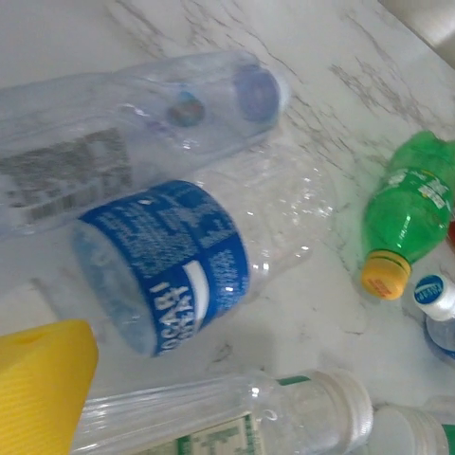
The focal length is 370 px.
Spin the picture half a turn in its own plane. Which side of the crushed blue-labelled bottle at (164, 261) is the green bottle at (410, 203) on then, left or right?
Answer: left
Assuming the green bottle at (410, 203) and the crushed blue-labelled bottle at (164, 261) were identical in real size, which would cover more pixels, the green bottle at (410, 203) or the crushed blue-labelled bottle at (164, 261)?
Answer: the crushed blue-labelled bottle
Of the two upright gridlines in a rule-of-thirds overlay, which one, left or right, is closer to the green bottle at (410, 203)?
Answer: right
